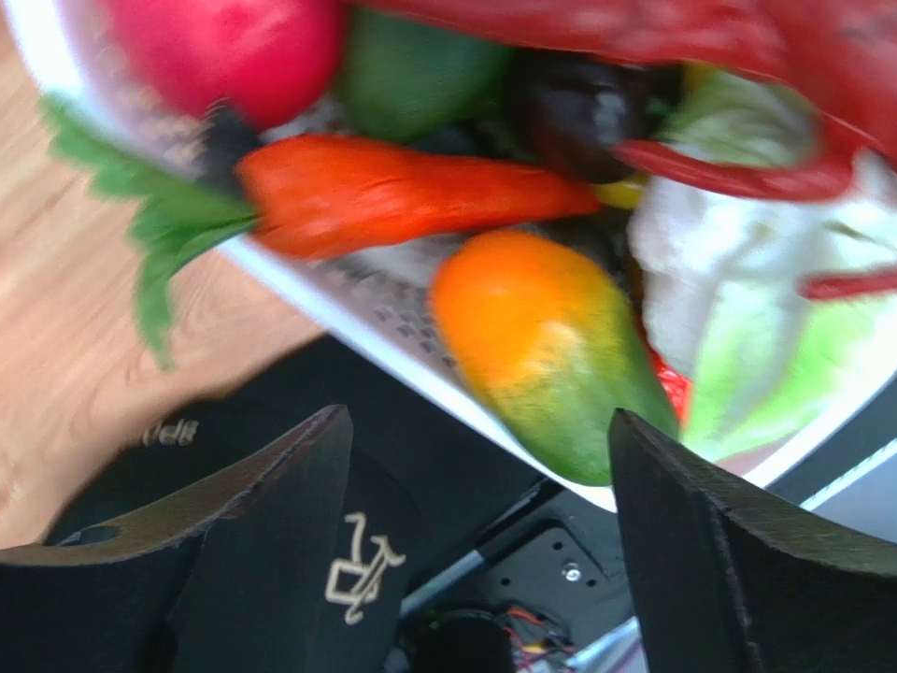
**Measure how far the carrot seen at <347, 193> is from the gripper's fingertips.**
Approximately 8.5 cm.

